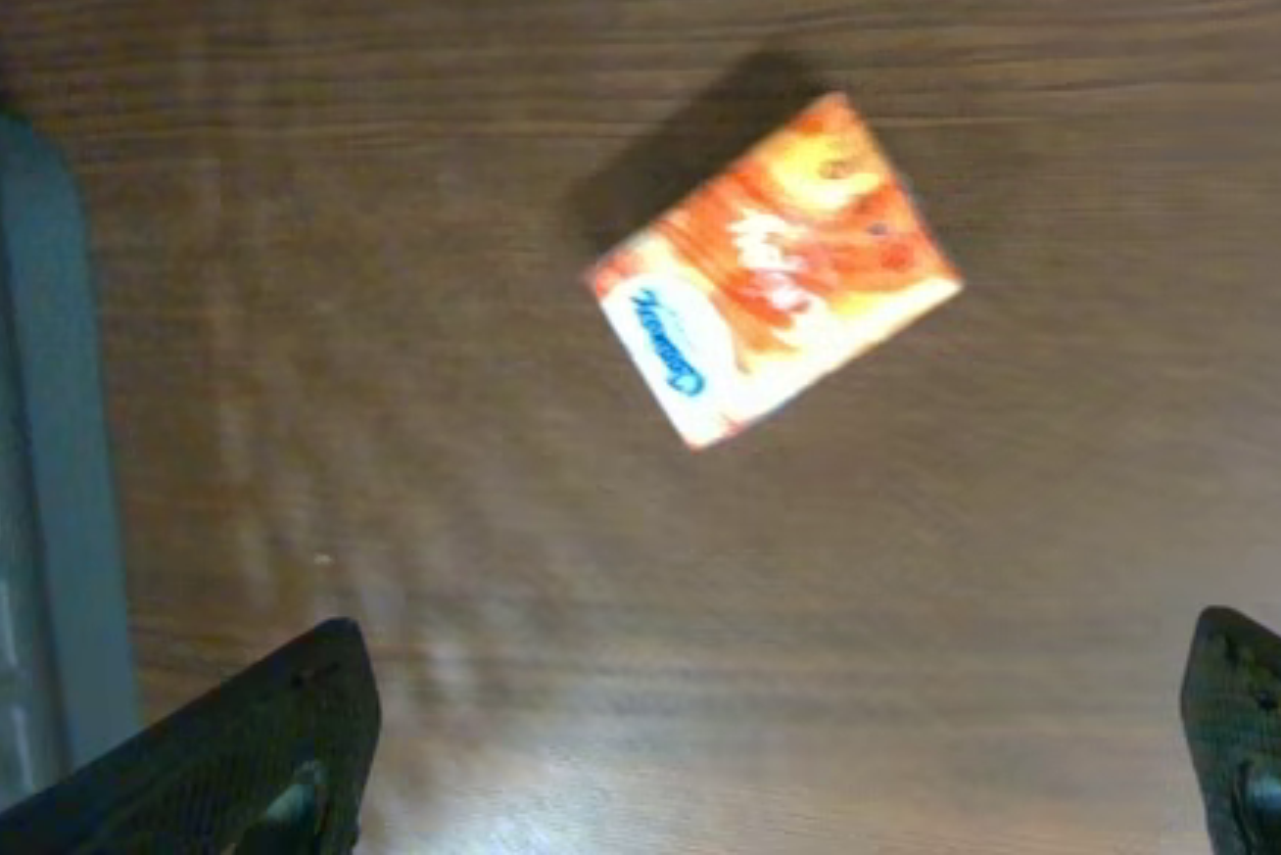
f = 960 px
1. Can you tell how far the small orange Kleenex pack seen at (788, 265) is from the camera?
8.5in
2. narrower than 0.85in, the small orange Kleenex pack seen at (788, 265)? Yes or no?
No
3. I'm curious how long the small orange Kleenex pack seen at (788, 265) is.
2.9in
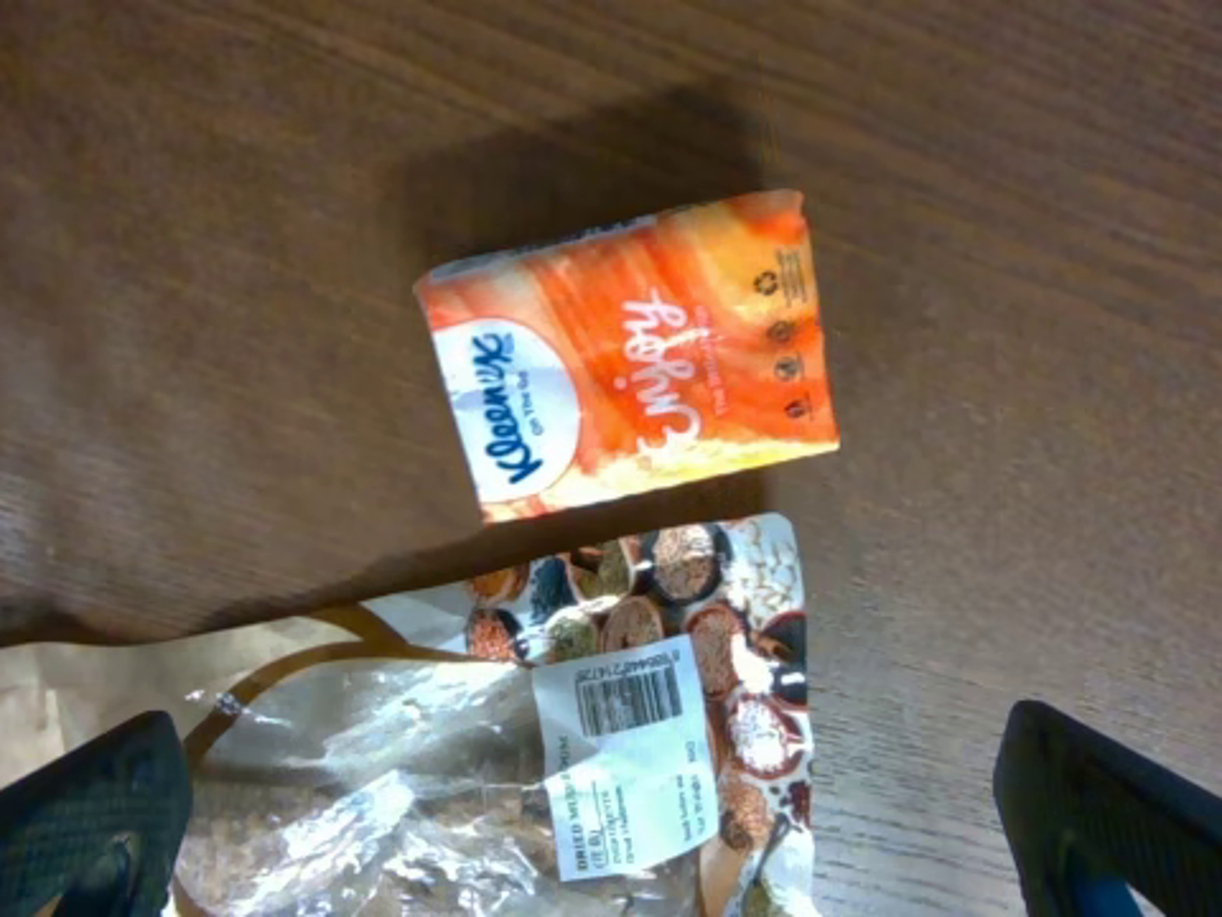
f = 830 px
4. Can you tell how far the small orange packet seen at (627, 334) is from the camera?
6.2in
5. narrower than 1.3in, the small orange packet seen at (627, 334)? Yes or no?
No
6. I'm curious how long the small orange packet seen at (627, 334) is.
2.9in
